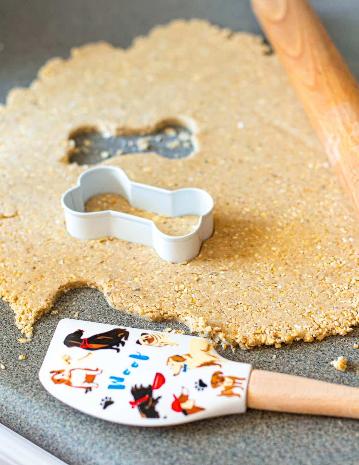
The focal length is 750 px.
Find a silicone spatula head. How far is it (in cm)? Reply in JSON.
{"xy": [141, 374], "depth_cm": 34.2}
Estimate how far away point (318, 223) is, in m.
0.417
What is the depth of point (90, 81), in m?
0.534
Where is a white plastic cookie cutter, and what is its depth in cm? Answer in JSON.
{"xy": [136, 223], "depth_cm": 39.9}
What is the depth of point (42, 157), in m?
0.465
